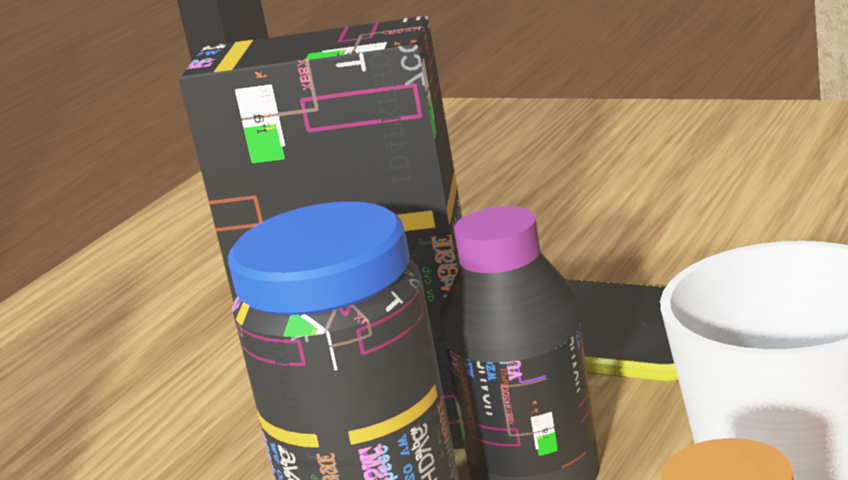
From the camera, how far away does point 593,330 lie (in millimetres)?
647

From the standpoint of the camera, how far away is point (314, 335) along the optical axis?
1.473ft

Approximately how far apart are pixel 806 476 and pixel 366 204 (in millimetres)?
168

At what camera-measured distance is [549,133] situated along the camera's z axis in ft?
3.00

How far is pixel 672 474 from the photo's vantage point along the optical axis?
0.34m

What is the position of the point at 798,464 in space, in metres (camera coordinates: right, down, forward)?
(0.115, 0.069, 0.441)

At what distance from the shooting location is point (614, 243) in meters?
0.75

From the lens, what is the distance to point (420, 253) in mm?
555

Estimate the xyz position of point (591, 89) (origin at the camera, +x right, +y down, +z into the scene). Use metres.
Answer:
(0.359, -0.323, 3.079)

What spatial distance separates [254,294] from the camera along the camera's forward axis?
1.490ft

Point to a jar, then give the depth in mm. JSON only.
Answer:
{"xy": [340, 347], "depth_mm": 451}

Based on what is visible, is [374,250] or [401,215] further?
[401,215]

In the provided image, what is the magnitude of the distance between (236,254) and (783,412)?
0.18m

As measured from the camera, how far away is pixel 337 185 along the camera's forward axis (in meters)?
0.55

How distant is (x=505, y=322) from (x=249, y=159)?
11.7 cm

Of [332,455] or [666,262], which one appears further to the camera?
[666,262]

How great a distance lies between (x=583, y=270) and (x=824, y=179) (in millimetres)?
154

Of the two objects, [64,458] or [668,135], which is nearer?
[64,458]
